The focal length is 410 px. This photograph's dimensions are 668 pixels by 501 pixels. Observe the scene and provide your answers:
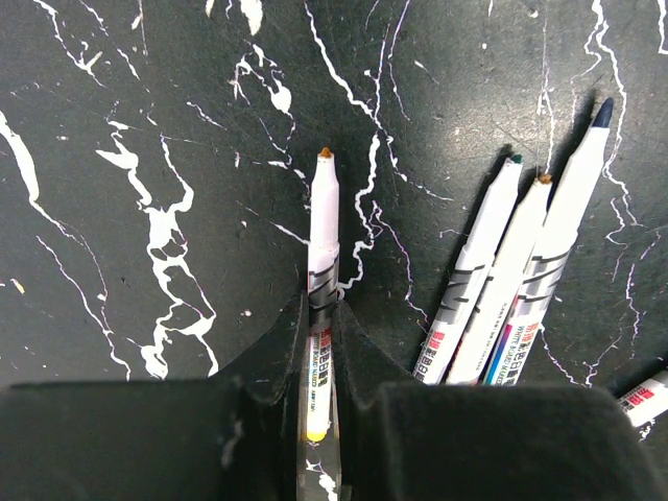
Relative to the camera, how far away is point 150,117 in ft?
0.399

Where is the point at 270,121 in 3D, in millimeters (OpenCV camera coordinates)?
(-16, -38, 117)

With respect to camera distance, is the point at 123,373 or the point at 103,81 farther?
the point at 123,373

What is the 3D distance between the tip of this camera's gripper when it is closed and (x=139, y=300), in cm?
7.4

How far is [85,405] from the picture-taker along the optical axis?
3.3 cm

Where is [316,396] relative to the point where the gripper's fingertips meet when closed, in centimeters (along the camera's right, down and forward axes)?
(-0.2, 3.6, 0.9)

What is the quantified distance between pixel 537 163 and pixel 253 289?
101 mm

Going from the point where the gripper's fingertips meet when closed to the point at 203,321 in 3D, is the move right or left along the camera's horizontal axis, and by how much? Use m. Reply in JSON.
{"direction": "left", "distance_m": 0.048}

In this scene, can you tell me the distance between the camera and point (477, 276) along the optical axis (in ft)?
0.410

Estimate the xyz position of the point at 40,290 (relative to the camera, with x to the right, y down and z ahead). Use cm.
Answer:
(-11.8, 1.6, 16.7)

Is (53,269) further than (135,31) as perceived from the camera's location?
Yes

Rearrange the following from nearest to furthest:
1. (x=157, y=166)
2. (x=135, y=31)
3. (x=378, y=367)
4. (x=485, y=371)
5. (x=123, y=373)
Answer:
1. (x=378, y=367)
2. (x=135, y=31)
3. (x=157, y=166)
4. (x=485, y=371)
5. (x=123, y=373)

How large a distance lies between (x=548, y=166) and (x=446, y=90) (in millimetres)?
36

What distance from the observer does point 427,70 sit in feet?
0.343

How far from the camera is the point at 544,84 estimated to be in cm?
10.2

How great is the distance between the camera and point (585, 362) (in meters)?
0.148

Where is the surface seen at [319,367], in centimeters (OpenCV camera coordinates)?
(-0.2, 4.3, 15.3)

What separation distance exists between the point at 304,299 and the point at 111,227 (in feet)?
0.242

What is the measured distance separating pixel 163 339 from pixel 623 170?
173 millimetres

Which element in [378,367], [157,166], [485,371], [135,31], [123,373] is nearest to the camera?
[378,367]

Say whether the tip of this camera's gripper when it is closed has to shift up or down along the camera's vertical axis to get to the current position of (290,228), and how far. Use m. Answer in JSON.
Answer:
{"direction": "up", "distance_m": 0.027}

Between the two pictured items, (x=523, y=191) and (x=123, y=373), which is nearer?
(x=523, y=191)

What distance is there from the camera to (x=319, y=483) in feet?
0.711

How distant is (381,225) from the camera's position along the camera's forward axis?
130 mm

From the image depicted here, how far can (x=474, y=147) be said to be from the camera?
0.113 metres

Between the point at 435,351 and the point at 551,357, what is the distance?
4.6 centimetres

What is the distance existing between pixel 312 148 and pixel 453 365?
92 mm
